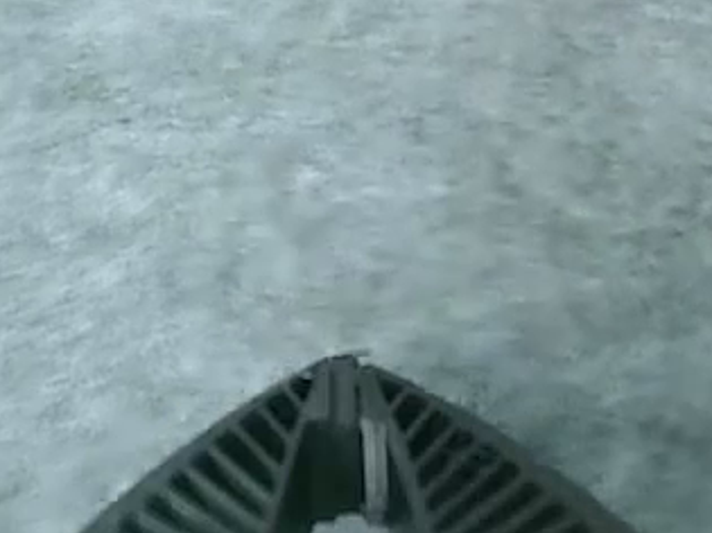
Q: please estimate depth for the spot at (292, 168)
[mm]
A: Depth: 200mm.
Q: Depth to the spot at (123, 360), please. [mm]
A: Around 184mm.
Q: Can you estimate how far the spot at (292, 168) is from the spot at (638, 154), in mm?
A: It's about 68mm.
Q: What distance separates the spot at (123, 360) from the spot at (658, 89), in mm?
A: My estimate is 118mm.
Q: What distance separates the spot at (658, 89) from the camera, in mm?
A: It's 205mm away.
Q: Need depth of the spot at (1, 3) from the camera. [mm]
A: Approximately 221mm.
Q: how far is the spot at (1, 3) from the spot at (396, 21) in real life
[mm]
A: approx 84mm
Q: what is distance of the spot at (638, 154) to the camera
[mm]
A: That's 198mm.
